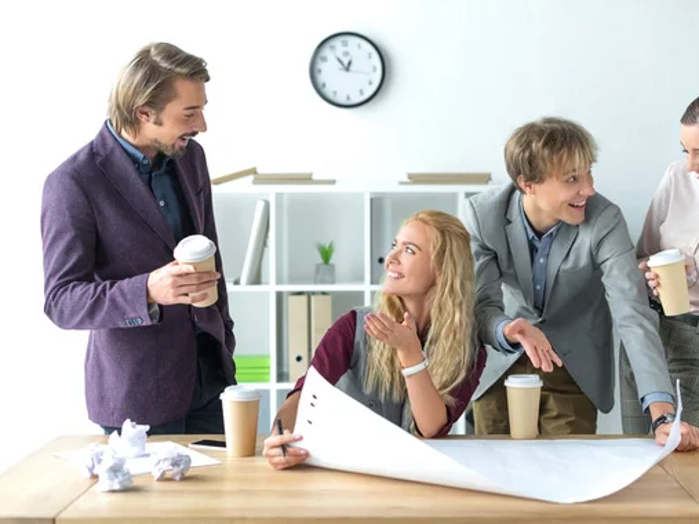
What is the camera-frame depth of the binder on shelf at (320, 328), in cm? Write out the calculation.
Edges: (311, 295), (312, 355)
Actual size across the view ≈ 23.9 cm
Size in the image = sqrt((312 - 311)^2 + (355 - 295)^2) = 60 px
Focal length ≈ 1050 px
Distance = focal length * actual size / size in the image = 1050 * 23.9 / 60 = 418.2 cm
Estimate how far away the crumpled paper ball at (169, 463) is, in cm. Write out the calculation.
Edges: (152, 465), (191, 465)
Actual size across the view ≈ 7.0 cm
Size in the image = 191 - 152 = 39 px
Distance = focal length * actual size / size in the image = 1050 * 7.0 / 39 = 188.5 cm
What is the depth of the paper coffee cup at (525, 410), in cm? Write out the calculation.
Edges: (523, 373), (523, 439)
Actual size across the view ≈ 13.9 cm
Size in the image = 439 - 373 = 66 px
Distance = focal length * actual size / size in the image = 1050 * 13.9 / 66 = 221.1 cm
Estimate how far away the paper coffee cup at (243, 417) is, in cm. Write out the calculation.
Edges: (241, 385), (236, 457)
Actual size across the view ≈ 14.2 cm
Size in the image = sqrt((241 - 236)^2 + (457 - 385)^2) = 72 px
Distance = focal length * actual size / size in the image = 1050 * 14.2 / 72 = 207.1 cm
